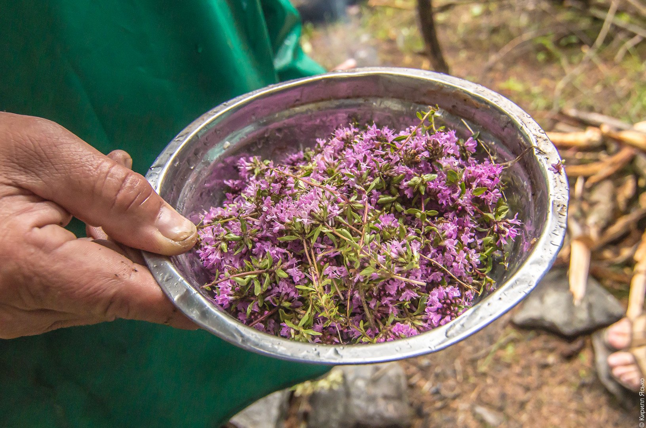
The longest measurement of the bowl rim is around 19 centimetres.
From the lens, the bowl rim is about 24 centimetres away.
